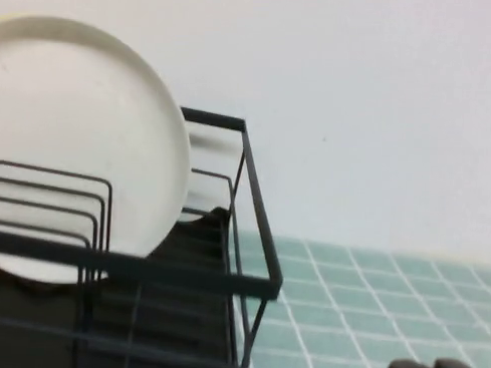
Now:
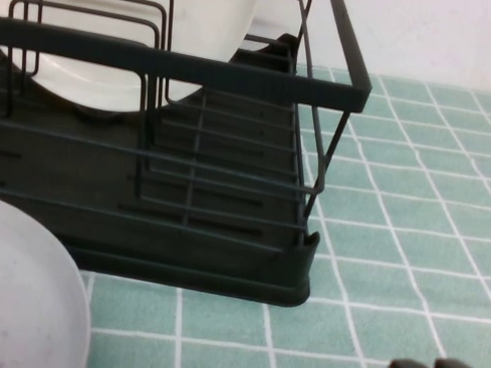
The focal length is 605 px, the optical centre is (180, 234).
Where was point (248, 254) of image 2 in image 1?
out of view
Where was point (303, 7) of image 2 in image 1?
[232, 187]
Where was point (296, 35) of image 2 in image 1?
[227, 209]
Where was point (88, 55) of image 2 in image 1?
[26, 251]
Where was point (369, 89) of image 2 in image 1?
[281, 280]
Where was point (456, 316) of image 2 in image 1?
out of view
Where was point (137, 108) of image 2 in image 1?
[76, 284]
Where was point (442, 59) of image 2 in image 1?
[359, 227]
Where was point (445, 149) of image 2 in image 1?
[368, 311]
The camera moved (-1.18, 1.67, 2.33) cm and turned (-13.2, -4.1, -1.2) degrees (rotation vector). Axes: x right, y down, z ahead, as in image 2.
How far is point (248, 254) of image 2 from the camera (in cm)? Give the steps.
Match in image 1: out of view, so can't triangulate
Estimated depth ≈ 32.9 cm
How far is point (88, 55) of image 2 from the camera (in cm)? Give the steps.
Match in image 1: (26, 251)
Lens distortion: small
With the camera's turn undone = (26, 251) rotated by (13.2, 4.1, 1.2) degrees = (70, 108)
Disparity in y = 108 - 55 = 53 px
Pixels from centre = 108 - 234 = -126 px
Depth = (focal length * move down - pixels from centre * move ahead) / disparity = (605 * 1.67 - (-126) * 2.33) / 53 = (1010.35 - (-293.58)) / 53 = 1303.93 / 53 = 24.6 cm
